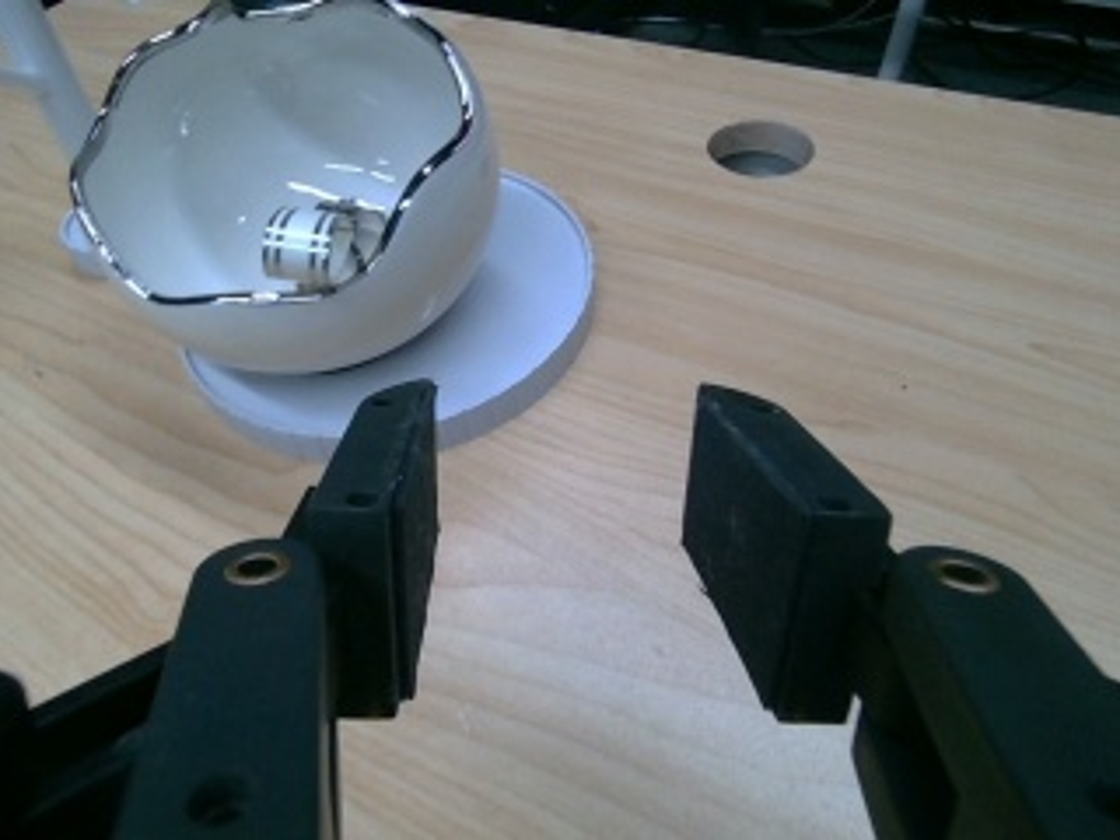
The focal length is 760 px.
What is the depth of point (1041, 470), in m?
0.238
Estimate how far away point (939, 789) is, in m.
0.064
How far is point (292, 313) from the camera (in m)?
0.220
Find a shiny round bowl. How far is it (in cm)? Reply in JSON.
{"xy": [285, 169], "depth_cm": 30.5}
